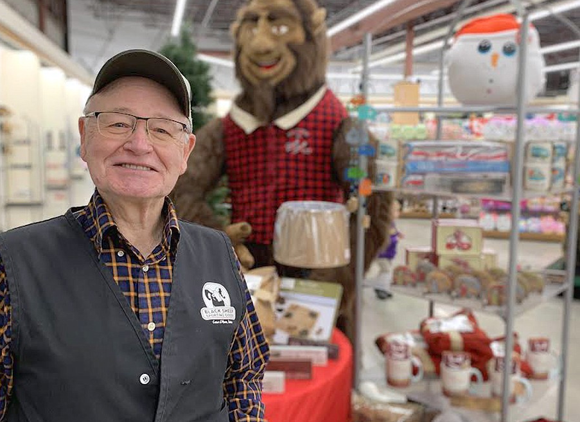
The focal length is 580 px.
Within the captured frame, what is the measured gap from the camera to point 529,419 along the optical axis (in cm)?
321

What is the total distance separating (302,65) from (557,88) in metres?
13.2

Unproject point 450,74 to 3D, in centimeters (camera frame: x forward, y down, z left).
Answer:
(267, -63, -74)

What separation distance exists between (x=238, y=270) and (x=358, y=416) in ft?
4.98

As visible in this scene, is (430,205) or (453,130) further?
(453,130)

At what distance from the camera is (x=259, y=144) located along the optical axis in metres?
2.57

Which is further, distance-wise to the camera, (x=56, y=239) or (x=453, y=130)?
(x=453, y=130)

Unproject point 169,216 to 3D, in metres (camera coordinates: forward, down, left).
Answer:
(0.91, 0.01, 0.19)

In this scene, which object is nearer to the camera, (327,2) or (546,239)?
(546,239)

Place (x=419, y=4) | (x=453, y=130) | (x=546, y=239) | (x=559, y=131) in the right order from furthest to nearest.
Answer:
(x=546, y=239) > (x=453, y=130) > (x=559, y=131) > (x=419, y=4)

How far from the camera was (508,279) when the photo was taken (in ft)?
7.58

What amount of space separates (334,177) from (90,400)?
1.95 meters

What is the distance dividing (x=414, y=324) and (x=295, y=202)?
327 centimetres

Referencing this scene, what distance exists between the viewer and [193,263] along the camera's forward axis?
2.98ft

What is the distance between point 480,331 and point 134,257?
8.07 feet

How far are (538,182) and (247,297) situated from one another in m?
1.72

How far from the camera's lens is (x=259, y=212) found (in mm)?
2540

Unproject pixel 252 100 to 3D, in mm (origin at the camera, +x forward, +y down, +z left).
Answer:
(2607, -495, 166)

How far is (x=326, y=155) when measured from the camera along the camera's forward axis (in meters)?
2.57

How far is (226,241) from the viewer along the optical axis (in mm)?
1004

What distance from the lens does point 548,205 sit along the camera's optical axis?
8509 mm

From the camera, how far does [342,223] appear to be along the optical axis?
6.64ft

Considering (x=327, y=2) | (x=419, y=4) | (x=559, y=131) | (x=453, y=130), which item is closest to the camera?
(x=419, y=4)
